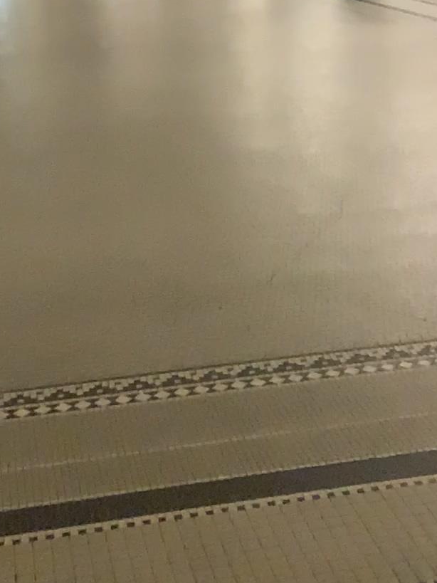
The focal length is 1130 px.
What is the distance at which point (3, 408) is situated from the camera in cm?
352

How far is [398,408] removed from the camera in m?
3.42

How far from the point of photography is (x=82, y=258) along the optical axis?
15.5 ft

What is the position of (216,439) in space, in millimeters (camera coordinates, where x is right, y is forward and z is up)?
(-5, 3282, -418)

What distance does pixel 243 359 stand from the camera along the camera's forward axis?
3.80 metres

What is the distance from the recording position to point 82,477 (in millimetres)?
3099

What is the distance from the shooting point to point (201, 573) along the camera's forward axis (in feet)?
8.76

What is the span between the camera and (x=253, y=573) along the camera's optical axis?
8.74ft

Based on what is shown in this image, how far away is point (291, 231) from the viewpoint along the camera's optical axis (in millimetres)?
4970

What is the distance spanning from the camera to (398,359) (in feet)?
12.3
